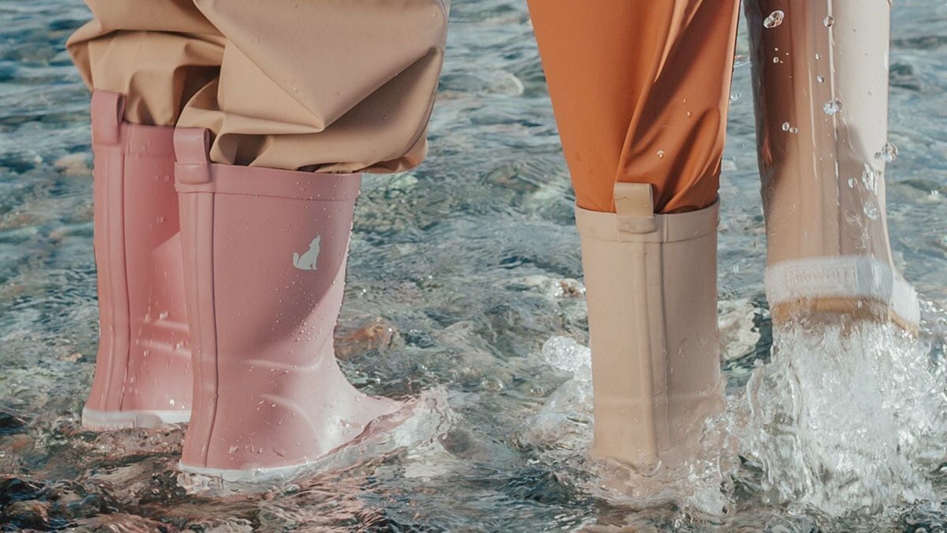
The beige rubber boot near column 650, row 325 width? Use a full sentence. A gripper closing on the beige rubber boot near column 650, row 325 needs an opening of about 79 mm.
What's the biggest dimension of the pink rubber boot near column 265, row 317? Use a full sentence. Tip to tip, the pink rubber boot near column 265, row 317 measures about 210 mm.
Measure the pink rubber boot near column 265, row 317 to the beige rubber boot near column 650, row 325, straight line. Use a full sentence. The Euclidean distance from the pink rubber boot near column 265, row 317 to the beige rubber boot near column 650, row 325 measures 268 mm.
